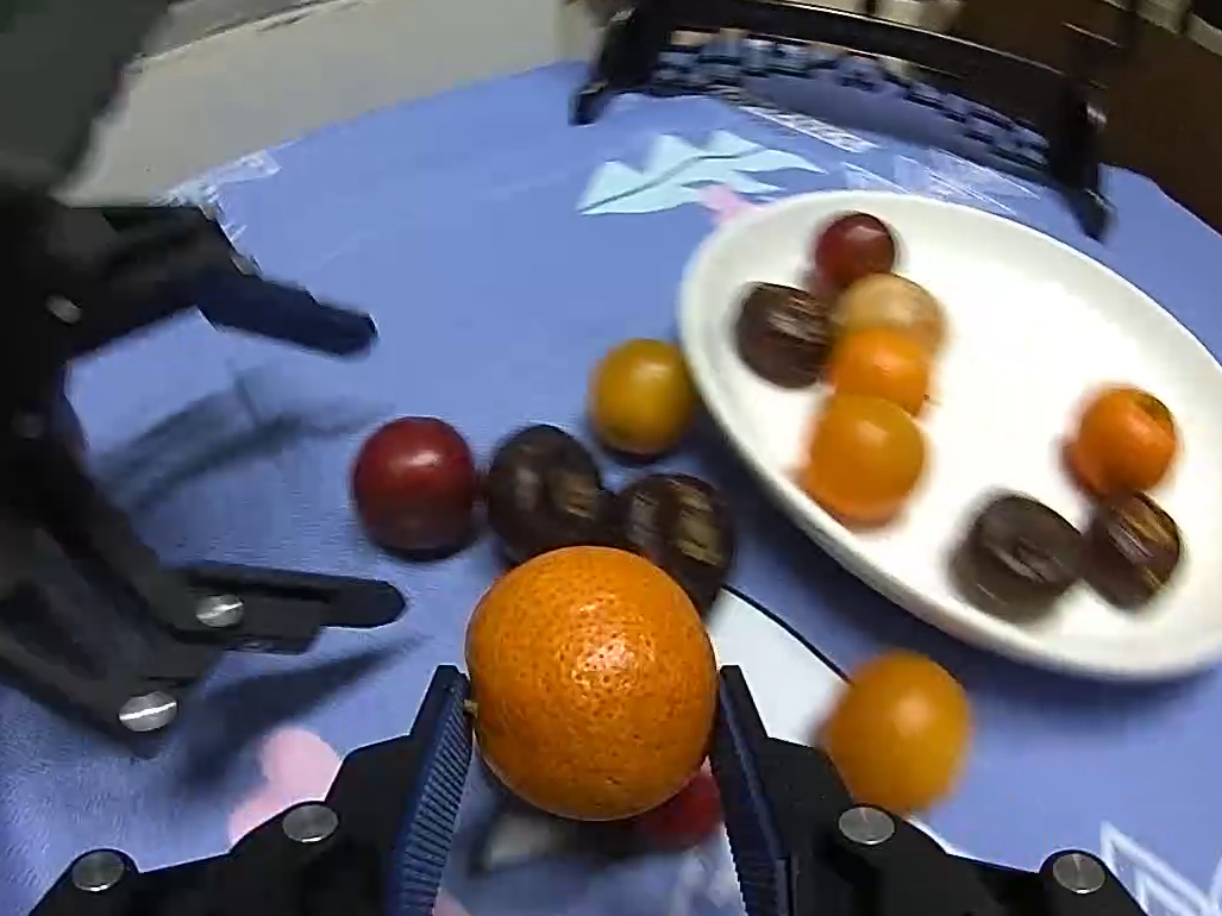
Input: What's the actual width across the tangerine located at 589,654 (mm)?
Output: Around 41 mm
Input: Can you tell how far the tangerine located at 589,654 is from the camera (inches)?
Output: Around 4.4 in
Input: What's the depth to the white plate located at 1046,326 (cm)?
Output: Around 29.2 cm
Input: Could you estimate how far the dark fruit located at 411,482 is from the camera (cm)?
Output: Around 19.4 cm
